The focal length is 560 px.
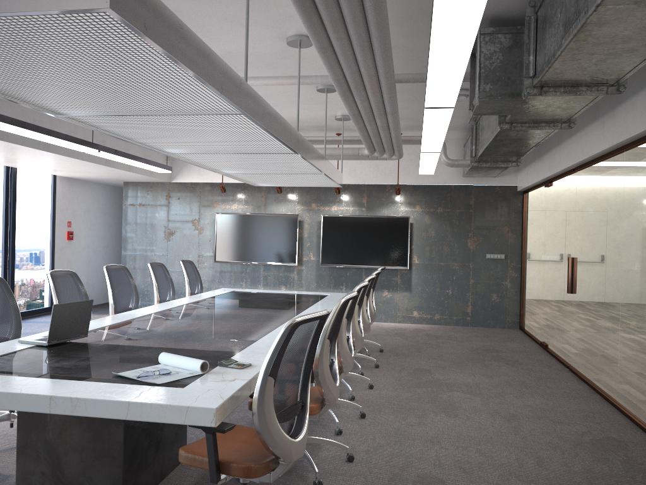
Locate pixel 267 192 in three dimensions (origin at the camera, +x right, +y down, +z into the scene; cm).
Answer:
(-105, -95, 1063)

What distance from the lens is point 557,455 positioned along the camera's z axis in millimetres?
4010

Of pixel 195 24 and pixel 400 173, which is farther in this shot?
pixel 400 173

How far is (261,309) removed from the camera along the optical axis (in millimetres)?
5891

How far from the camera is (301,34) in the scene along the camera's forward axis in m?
5.06

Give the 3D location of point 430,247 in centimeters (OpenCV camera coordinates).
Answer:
(195, 10, 1014)

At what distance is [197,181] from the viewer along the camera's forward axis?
1085 centimetres

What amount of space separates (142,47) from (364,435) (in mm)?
3206

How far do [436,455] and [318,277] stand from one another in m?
6.62

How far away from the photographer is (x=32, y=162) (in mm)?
8392

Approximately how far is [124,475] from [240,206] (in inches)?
315

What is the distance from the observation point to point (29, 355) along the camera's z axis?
3428 mm

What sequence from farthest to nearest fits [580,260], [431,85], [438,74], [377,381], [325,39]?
[580,260], [377,381], [325,39], [431,85], [438,74]

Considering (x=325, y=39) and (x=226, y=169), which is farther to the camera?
(x=226, y=169)

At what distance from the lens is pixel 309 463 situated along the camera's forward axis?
11.4 ft

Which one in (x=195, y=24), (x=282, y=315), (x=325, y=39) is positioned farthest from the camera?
(x=282, y=315)

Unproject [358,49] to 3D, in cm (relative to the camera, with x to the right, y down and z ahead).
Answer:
(24, -131, 380)

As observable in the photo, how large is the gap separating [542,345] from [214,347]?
232 inches

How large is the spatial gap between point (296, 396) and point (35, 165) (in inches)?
296

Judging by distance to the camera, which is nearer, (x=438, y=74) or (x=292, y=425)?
(x=292, y=425)

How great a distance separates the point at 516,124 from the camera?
5.40 m

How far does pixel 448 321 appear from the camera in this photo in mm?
10096

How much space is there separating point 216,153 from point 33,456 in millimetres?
3221
